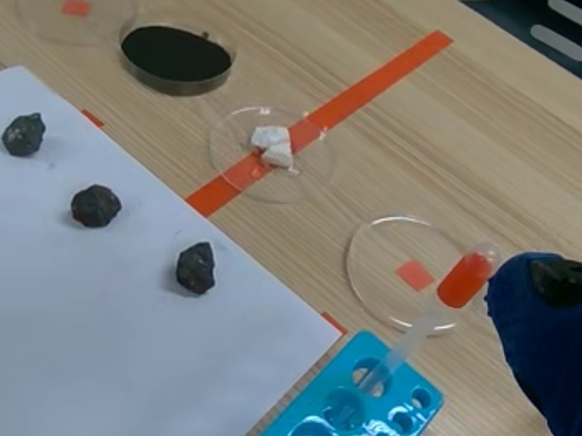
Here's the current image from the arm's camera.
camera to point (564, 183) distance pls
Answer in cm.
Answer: 51.2
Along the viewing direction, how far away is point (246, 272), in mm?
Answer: 394
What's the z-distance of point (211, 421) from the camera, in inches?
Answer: 13.1
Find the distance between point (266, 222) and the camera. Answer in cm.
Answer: 42.3
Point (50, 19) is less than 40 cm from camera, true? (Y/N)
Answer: N
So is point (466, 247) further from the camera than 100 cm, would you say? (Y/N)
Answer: N
